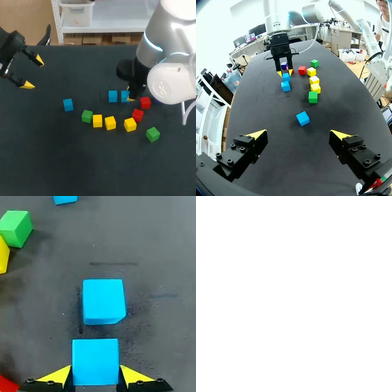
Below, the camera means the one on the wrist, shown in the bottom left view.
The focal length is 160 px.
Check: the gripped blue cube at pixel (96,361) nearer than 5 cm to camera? no
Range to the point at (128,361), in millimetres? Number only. 128
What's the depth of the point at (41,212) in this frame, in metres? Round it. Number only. 0.18
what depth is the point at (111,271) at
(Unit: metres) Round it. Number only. 0.16
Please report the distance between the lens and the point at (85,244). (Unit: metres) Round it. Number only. 0.16
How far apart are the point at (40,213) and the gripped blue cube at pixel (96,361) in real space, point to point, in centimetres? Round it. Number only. 19
